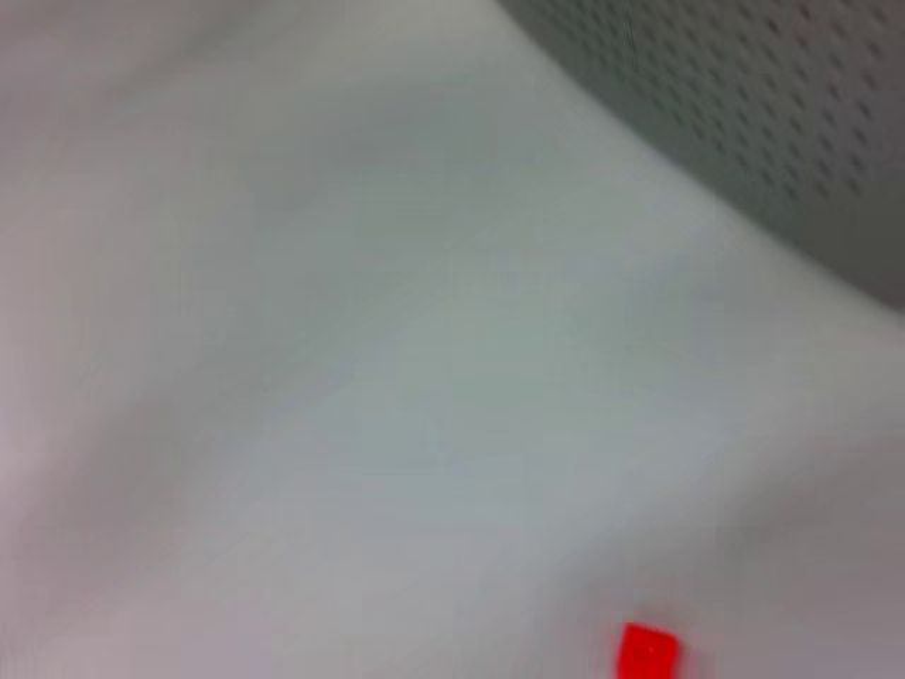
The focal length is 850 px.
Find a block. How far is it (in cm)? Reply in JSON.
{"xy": [648, 654], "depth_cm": 24.4}
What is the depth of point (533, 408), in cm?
29.7
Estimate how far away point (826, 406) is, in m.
0.27
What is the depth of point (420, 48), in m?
0.40
